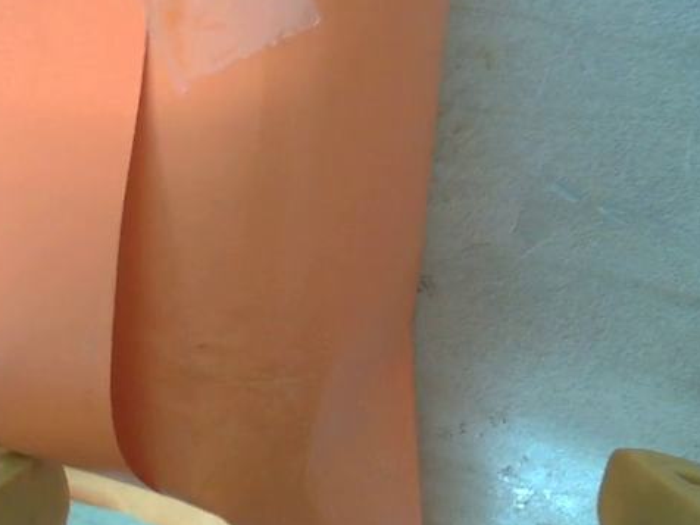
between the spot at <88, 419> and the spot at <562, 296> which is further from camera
The spot at <562, 296> is deeper.
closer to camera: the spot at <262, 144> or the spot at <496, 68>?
That's the spot at <262, 144>.
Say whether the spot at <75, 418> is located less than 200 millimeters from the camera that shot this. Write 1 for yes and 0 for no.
1
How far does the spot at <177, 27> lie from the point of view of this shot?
Its depth is about 69 millimeters.
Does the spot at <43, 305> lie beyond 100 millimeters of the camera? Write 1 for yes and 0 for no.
0
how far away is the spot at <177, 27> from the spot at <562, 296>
About 89 millimeters.
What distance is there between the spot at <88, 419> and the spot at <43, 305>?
That's roughly 16 millimeters.
